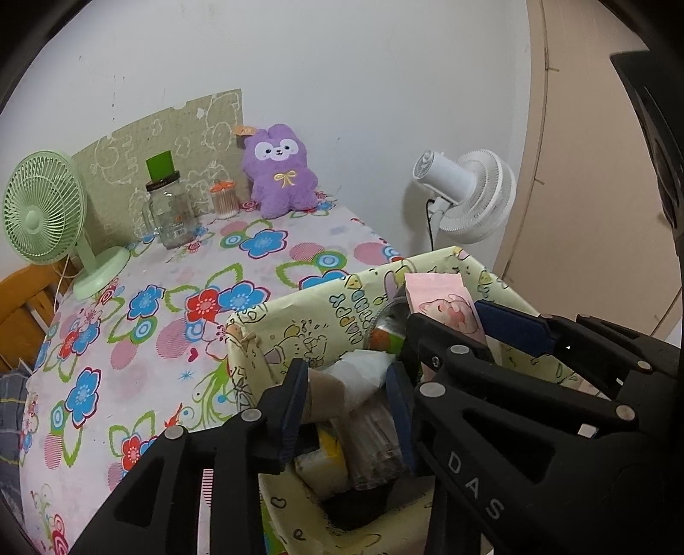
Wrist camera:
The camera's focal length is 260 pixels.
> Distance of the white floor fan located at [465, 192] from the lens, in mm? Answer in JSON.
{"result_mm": 606}
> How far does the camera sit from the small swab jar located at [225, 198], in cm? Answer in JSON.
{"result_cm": 48.6}
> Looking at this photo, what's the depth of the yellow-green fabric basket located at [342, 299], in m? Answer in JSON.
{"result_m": 0.185}
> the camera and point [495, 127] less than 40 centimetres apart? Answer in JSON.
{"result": false}
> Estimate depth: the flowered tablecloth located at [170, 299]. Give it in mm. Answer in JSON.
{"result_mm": 327}
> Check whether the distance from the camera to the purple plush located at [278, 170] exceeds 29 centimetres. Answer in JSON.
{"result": true}
